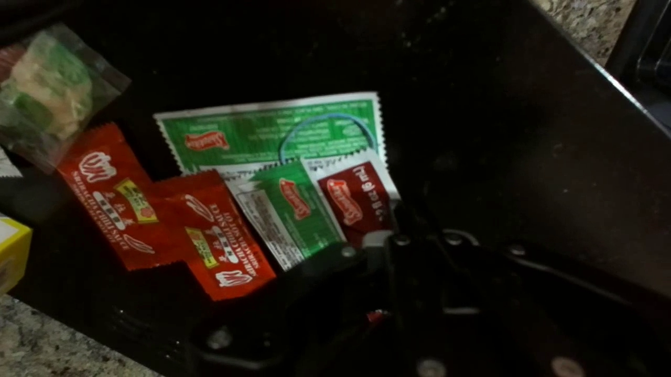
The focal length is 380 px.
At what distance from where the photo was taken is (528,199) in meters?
0.158

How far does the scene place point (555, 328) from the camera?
0.263ft

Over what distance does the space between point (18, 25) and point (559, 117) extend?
211 millimetres

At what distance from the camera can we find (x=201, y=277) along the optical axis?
21.0 cm

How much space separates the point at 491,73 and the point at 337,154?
66mm

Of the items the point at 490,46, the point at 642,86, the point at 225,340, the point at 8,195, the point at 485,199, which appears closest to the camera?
the point at 225,340

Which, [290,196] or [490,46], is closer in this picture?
[490,46]

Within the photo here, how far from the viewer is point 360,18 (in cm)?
13.3

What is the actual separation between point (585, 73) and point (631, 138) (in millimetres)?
32

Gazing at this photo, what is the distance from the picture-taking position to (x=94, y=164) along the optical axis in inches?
7.21

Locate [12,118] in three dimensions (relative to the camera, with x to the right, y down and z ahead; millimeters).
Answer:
(-145, -32, 172)

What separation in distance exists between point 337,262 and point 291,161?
0.210 feet

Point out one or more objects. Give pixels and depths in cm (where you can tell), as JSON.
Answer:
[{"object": "bigger green sachet", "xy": [241, 131], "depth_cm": 16.2}, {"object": "clear packet", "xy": [57, 84]}, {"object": "dark red packet", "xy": [351, 199], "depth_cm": 17.0}, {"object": "green-and-white sachet", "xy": [304, 209], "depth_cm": 17.8}]

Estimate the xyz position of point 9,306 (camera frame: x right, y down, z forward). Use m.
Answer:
(-0.254, 0.091, 0.298)

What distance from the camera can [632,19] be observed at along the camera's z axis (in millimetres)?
338

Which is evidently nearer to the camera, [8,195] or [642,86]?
[8,195]

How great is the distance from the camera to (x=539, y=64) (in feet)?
0.433

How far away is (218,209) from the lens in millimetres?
183
